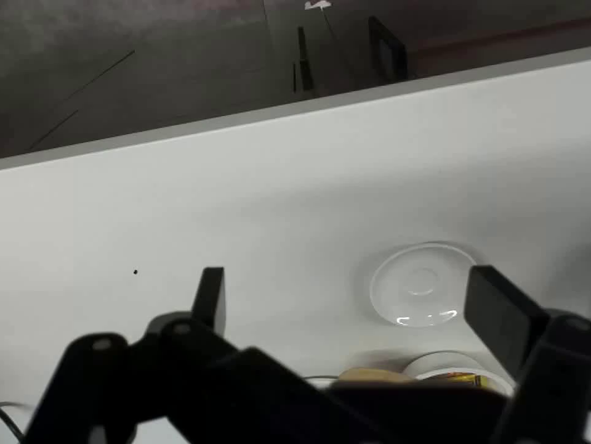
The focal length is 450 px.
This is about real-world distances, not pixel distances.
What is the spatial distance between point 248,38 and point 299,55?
15.9 cm

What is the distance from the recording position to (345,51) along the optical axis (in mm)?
1358

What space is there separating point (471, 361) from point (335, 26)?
105.1 cm

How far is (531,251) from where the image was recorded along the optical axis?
1.665 ft

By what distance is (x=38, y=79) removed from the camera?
138.8cm

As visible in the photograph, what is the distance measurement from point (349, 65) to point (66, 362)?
54.83 inches

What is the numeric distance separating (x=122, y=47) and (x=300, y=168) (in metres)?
1.140

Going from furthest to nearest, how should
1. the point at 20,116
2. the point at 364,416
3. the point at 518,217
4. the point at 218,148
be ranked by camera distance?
the point at 20,116 → the point at 518,217 → the point at 218,148 → the point at 364,416

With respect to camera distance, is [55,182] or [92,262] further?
[92,262]

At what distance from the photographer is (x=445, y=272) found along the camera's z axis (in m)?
0.517

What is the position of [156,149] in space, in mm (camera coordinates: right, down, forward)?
(-139, -72, 443)

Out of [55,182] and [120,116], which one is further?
[120,116]

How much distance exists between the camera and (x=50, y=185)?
46.5cm

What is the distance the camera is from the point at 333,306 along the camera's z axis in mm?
552

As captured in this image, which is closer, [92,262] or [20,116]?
[92,262]

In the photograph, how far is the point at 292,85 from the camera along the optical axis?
1409 millimetres

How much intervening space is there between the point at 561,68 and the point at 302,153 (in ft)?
0.762

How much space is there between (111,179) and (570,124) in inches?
17.54

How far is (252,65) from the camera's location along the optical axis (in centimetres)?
137.6

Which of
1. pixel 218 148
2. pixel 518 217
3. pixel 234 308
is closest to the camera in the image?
pixel 218 148

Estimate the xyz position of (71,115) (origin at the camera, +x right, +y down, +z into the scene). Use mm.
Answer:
(-743, -355, 1452)

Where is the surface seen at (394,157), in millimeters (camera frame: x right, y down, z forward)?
(96, -63, 448)

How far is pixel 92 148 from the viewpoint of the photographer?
0.452 metres
